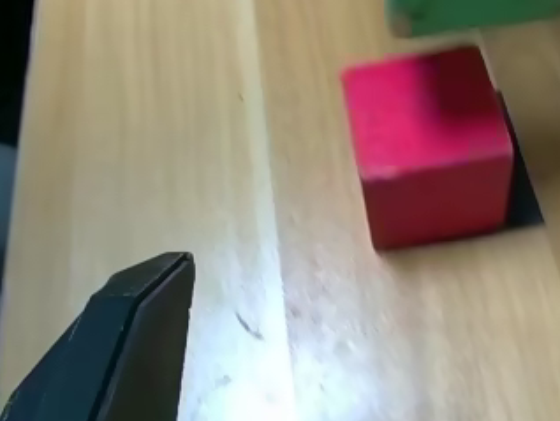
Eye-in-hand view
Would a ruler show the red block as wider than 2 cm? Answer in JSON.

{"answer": true}

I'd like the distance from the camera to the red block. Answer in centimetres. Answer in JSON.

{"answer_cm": 17.6}

